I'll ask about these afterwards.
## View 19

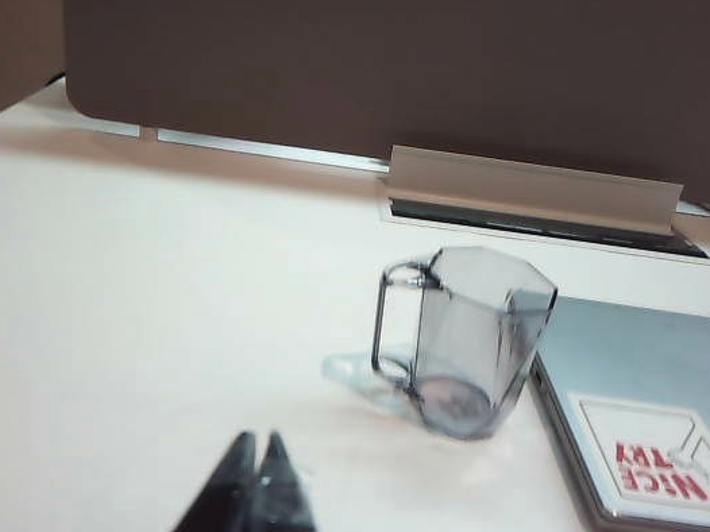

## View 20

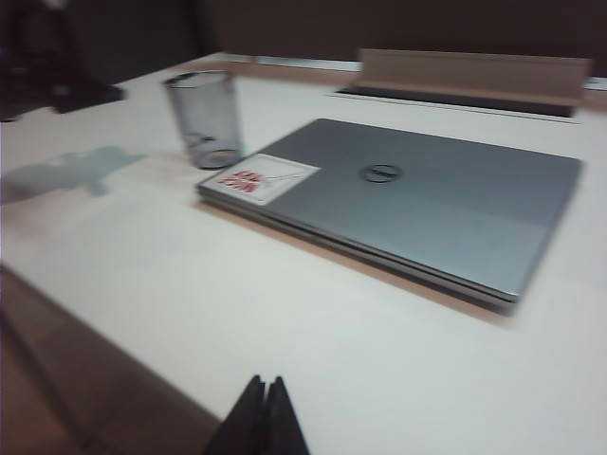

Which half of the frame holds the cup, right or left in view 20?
left
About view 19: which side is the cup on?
right
